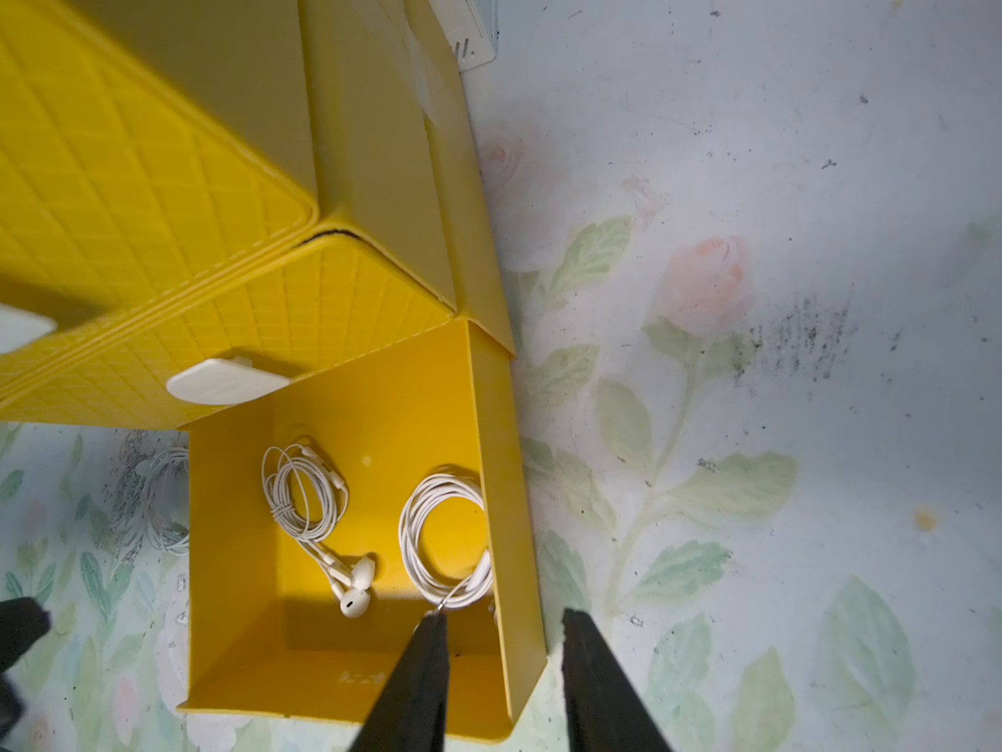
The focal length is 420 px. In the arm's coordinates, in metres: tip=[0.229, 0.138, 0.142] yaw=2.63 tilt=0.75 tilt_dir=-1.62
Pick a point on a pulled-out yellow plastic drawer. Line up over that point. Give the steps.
Pulled-out yellow plastic drawer: pixel (410, 411)
Going straight down, the gripper lands at: (596, 546)
Gap right in the picture: about -0.111 m
Gap up in the picture: about 0.069 m
Picture right, in the arm's axes = (cos(yaw), sin(yaw)) = (cos(2.63), sin(2.63)) = (-0.872, 0.490)
Picture up, in the arm's axes = (-sin(yaw), cos(yaw)) = (-0.490, -0.872)
Move = gap right * picture right + gap up * picture up = -0.111 * (-0.872, 0.490) + 0.069 * (-0.490, -0.872) = (0.063, -0.115) m
Target = tip + move = (0.229, 0.138) + (0.063, -0.115) = (0.292, 0.023) m
Distance to move = sqrt(0.063^2 + (-0.115)^2) = 0.131 m
Already lined up (within 0.02 m)? 0.131 >= 0.02, so no
